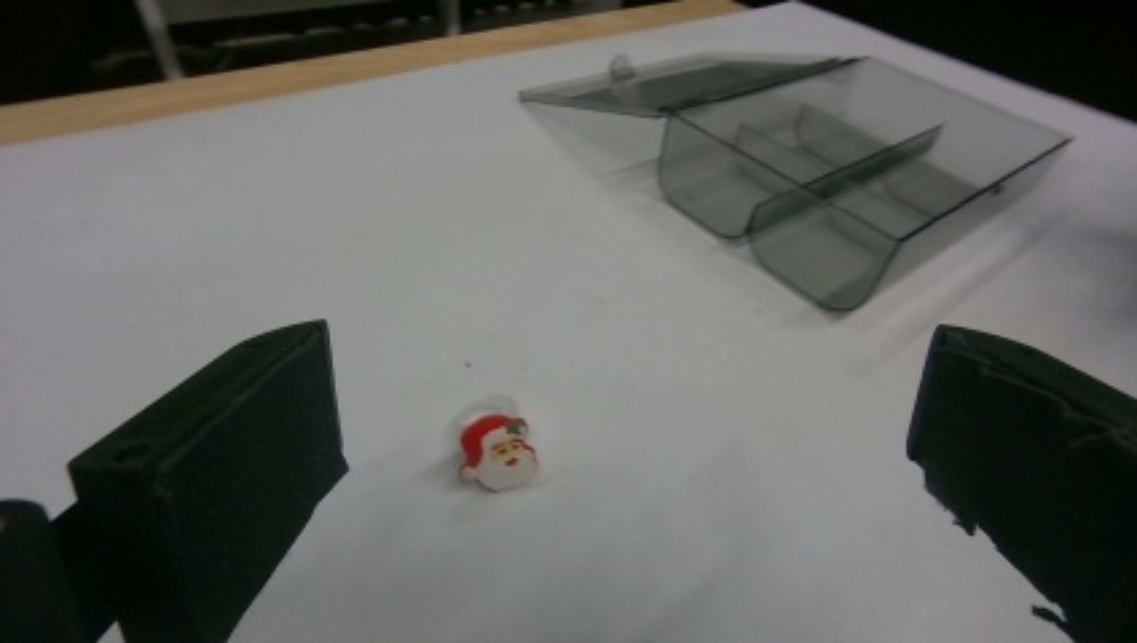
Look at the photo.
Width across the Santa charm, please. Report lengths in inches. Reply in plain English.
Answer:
Close to 0.7 inches.
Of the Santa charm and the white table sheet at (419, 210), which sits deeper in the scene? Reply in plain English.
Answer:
The white table sheet is farther.
